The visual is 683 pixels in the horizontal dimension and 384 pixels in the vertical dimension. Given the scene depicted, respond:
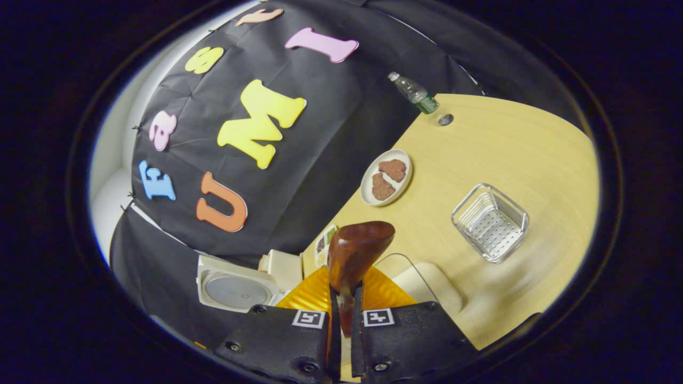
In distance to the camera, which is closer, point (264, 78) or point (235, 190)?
point (264, 78)

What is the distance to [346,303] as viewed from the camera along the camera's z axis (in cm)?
9.1

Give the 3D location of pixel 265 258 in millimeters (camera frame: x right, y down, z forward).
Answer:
(-323, 303, 629)

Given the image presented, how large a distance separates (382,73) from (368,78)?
0.075 metres

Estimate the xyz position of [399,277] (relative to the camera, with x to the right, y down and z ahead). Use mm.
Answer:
(110, 179, 284)

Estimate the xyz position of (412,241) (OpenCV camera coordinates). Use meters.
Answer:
(0.149, 0.113, 0.337)

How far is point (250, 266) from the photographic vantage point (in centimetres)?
84.5

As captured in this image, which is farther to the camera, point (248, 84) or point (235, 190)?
point (235, 190)

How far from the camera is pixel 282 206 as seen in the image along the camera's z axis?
747 mm

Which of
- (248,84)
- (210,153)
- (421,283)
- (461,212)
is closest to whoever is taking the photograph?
(421,283)

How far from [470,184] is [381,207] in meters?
0.263

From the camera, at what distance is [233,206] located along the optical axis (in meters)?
0.711

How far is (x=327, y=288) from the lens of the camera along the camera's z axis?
0.324 feet

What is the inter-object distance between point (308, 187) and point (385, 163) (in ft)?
1.139

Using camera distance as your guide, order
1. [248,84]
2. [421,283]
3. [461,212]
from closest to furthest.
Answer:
1. [421,283]
2. [461,212]
3. [248,84]

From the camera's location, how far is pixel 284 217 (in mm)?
772

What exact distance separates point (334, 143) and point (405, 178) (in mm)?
357

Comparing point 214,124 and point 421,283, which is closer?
point 421,283

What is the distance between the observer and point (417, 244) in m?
0.323

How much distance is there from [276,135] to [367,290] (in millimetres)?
690

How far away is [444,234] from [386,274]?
163 mm

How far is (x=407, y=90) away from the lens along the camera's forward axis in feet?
1.117

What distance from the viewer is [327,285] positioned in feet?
0.338
